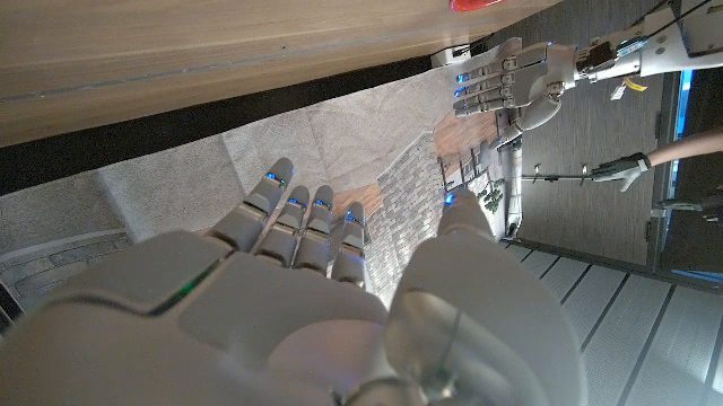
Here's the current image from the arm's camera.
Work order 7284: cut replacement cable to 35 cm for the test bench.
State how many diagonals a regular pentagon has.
A regular pentagon has five diagonals.
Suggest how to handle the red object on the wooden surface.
Grasp it gently and lift slowly
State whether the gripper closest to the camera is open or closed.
The gripper is open, with its fingers extended.
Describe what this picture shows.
A grey robotic hand with blue lights fills the foreground beside a wooden surface, with a second robotic hand and a person's gloved hand further back.
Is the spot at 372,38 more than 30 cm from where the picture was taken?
Yes.
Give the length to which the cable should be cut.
35 cm
